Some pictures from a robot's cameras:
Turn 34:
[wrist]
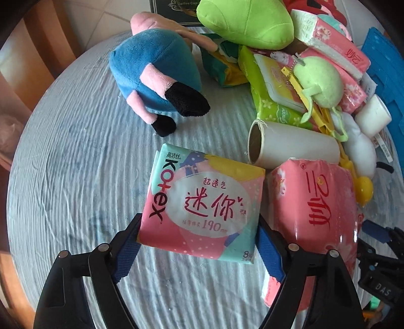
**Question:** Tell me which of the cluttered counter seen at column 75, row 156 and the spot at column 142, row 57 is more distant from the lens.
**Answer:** the cluttered counter seen at column 75, row 156

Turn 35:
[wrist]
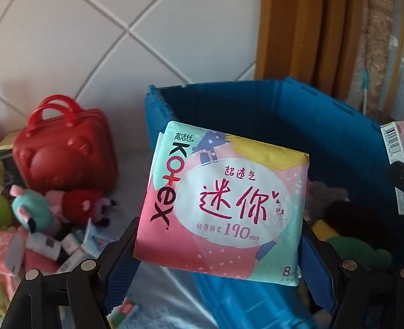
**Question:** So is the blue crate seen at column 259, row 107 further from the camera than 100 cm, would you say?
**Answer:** nope

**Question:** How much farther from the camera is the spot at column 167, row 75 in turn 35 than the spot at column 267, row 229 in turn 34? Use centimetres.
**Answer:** 60.2 cm

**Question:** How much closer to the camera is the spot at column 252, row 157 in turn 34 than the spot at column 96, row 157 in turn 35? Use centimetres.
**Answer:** 36.1 cm

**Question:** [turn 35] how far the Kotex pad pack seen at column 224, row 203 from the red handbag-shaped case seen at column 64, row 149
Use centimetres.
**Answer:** about 51.4 cm

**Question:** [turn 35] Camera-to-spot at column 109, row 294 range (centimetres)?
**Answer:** about 6.7 cm

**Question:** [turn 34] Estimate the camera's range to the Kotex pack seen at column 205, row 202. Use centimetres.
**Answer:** about 9.5 cm

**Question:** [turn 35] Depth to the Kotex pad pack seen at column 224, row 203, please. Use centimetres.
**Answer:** about 9.5 cm

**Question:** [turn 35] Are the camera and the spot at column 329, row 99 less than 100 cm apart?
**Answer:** yep

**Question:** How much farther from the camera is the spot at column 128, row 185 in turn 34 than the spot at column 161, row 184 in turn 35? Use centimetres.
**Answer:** 4.9 cm

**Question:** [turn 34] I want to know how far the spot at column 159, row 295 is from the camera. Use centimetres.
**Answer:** about 10.9 cm

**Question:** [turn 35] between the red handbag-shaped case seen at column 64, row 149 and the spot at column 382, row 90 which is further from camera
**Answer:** the spot at column 382, row 90

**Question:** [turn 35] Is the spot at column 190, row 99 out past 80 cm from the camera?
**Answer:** nope

